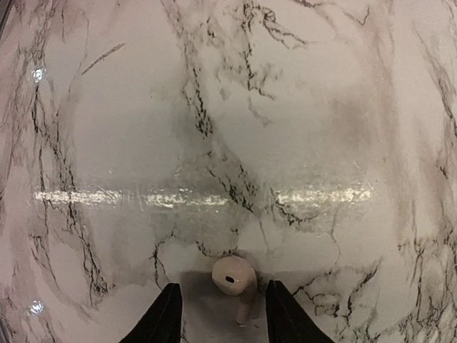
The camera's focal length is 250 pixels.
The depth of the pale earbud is 0.09 m.
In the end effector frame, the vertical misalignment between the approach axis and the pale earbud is 0.01 m up.
